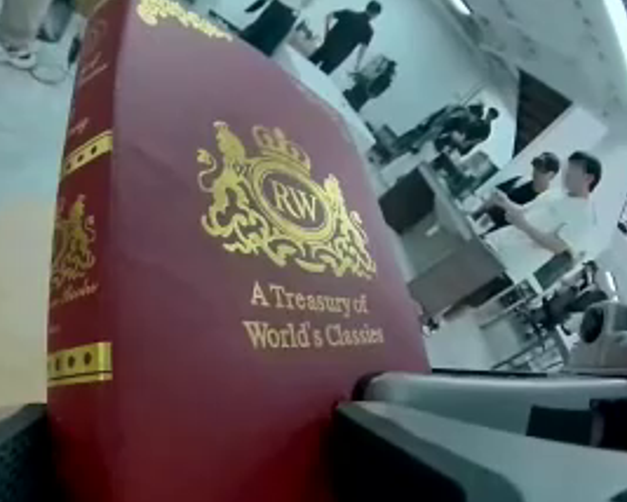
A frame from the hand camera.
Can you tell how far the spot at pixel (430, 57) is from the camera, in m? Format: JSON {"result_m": 5.249}
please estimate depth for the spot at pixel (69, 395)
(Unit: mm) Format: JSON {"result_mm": 64}
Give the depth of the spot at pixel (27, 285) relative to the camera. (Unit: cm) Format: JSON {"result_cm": 38.5}
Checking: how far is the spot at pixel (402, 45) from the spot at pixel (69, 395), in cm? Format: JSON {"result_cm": 606.6}
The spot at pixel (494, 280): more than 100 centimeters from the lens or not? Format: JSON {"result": true}
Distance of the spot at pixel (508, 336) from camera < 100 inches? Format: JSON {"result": false}
